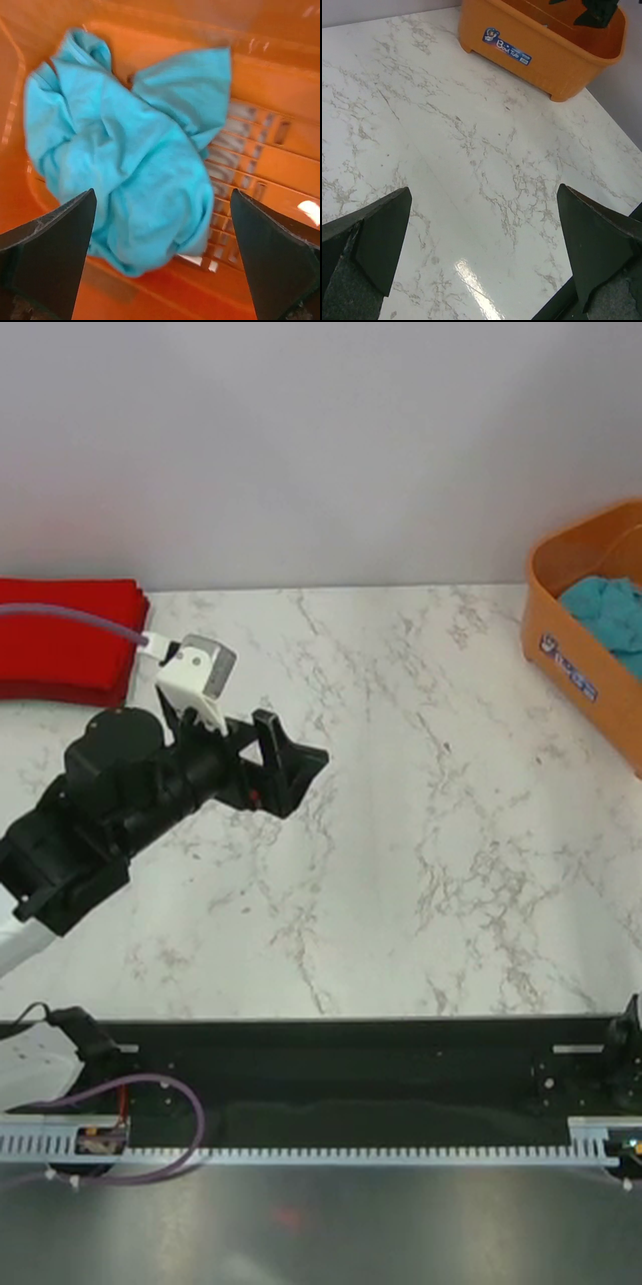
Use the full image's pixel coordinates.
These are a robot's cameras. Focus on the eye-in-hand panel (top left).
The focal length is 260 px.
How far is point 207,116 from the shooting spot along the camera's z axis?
25.3 cm

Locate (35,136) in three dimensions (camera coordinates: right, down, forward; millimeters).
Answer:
(-139, -26, 291)

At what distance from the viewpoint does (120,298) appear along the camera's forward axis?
23.1cm

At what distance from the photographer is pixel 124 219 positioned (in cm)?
24.7

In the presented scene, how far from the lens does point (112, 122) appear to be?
0.251 m

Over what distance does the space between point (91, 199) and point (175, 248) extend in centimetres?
12.2

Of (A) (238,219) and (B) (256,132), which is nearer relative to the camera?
(A) (238,219)

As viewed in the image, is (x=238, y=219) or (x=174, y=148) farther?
(x=174, y=148)

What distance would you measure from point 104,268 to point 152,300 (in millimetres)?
58

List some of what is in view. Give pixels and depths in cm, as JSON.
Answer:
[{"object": "teal t-shirt", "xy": [133, 167], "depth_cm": 23.8}]

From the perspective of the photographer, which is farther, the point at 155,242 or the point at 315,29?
the point at 155,242

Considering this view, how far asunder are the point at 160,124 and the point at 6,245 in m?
0.179

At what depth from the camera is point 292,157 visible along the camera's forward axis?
0.246m

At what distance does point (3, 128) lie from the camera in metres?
0.286

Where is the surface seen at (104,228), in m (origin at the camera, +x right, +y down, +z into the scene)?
(-0.056, 0.070, 0.269)

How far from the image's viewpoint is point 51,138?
0.285 m

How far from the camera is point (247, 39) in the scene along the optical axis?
0.722 ft

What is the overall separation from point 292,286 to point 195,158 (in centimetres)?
16.1
